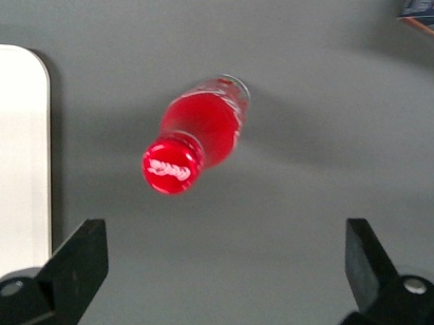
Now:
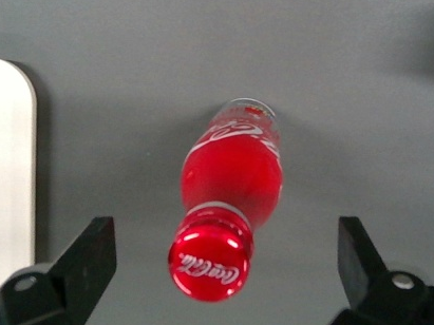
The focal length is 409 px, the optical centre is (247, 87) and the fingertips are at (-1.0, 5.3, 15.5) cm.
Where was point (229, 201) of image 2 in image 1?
[191, 132]
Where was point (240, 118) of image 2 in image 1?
[209, 84]
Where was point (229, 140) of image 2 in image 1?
[196, 96]
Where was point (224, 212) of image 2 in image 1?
[184, 136]
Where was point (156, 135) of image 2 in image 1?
[149, 107]
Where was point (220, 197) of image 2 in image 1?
[184, 130]
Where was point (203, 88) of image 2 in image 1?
[186, 66]
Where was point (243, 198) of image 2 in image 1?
[202, 133]
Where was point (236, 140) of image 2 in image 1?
[201, 96]
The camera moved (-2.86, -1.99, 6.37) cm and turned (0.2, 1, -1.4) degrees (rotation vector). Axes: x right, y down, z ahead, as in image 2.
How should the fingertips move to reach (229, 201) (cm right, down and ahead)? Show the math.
Match in image 1: (191, 132)
Lens distortion: small
Without the rotation = (191, 132) rotated by (-0.2, -1, 1.4) degrees = (183, 132)
Parallax in y = 132 - 201 = -69 px
Pixels from centre = 132 - 87 = 45 px
Depth = (focal length * move down - pixels from centre * move ahead) / parallax = (409 * (-1.99) - 45 * 6.37) / (-69) = (-813.91 - 286.65) / (-69) = -1100.56 / (-69) = 16.0 cm
Right of the camera = (x - centre x) * depth / focal length = (229 - 247) * 16.0 / 409 = -0.7 cm
Down from the camera = (y - centre y) * depth / focal length = (201 - 87) * 16.0 / 409 = 4.5 cm
Offset = (right, down, depth) - fingertips = (-0.7, 4.5, 16.0) - (-1.0, 5.3, 15.5) = (0.3, -0.8, 0.5) cm
Between the fingers? maybe
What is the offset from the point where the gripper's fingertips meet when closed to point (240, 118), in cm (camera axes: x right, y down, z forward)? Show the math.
Match in image 1: (209, 84)
Lens distortion: small
Without the rotation = (209, 84) rotated by (-0.2, -1, 1.4) degrees = (202, 84)
Parallax in x = 202 - 240 = -38 px
Pixels from centre = 202 - 247 = -45 px
Depth = (focal length * move right - pixels from centre * move ahead) / parallax = (409 * (-2.86) - (-45) * 6.37) / (-38) = (-1169.74 - (-286.65)) / (-38) = -883.09 / (-38) = 23.2 cm
Right of the camera = (x - centre x) * depth / focal length = (240 - 247) * 23.2 / 409 = -0.4 cm
Down from the camera = (y - centre y) * depth / focal length = (118 - 87) * 23.2 / 409 = 1.8 cm
Offset = (right, down, depth) - fingertips = (-0.4, 1.8, 23.2) - (-1.0, 5.3, 15.5) = (0.6, -3.5, 7.7) cm
Between the fingers? no
